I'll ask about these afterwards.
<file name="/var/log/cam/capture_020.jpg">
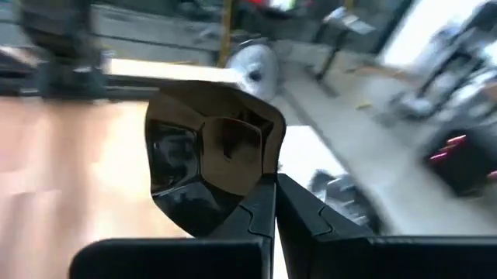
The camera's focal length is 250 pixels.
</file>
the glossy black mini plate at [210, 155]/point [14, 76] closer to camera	the glossy black mini plate at [210, 155]
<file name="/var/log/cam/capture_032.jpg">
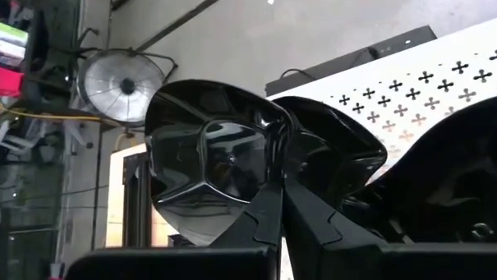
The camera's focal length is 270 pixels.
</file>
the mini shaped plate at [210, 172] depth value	13.5 cm
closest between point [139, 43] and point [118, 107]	point [118, 107]
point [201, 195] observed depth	13.5 cm
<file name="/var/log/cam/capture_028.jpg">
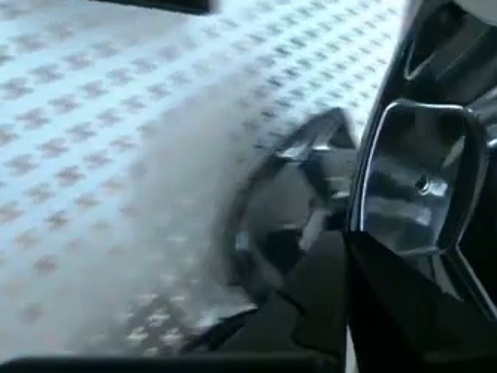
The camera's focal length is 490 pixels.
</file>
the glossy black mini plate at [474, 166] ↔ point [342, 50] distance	13.5 cm
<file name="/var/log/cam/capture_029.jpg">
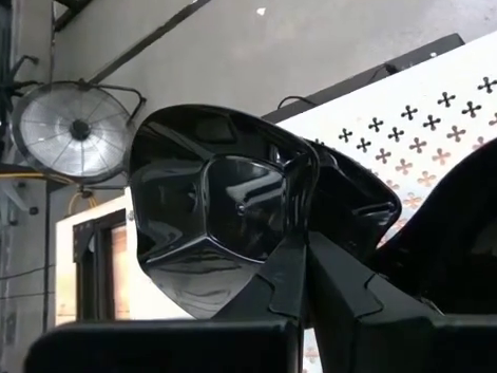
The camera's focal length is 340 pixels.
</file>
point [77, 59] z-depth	266.4 cm
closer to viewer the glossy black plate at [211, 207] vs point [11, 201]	the glossy black plate at [211, 207]
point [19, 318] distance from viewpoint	280.0 cm
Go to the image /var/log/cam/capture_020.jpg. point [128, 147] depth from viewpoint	43.8 cm
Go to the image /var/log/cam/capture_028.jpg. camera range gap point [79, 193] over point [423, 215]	4.8 cm
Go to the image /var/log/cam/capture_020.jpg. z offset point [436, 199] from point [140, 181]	173.4 cm
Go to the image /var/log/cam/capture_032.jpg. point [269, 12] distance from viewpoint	156.0 cm
